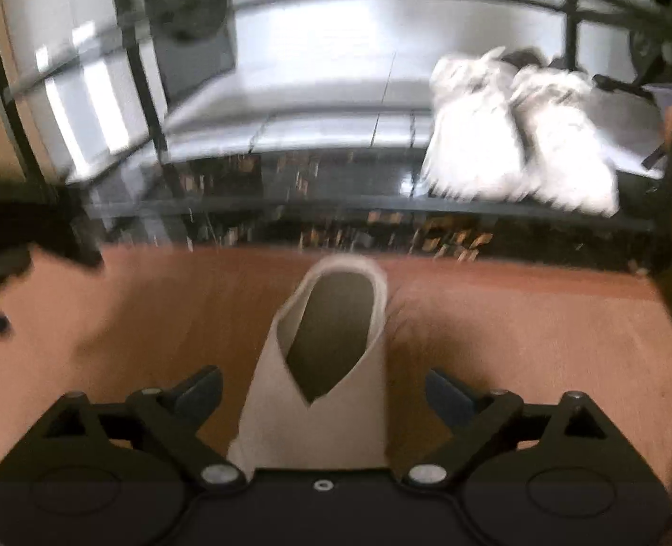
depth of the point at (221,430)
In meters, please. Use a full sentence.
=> In camera coordinates, the point at (221,430) has a depth of 0.209m.
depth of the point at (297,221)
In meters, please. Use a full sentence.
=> In camera coordinates, the point at (297,221) has a depth of 0.380m.
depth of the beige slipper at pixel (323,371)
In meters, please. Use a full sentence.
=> In camera coordinates, the beige slipper at pixel (323,371) has a depth of 0.229m.
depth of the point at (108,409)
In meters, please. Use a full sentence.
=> In camera coordinates, the point at (108,409) has a depth of 0.072m.
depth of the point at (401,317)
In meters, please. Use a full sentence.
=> In camera coordinates, the point at (401,317) has a depth of 0.266m.
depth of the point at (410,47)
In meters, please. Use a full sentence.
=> In camera coordinates, the point at (410,47) has a depth of 1.292m.
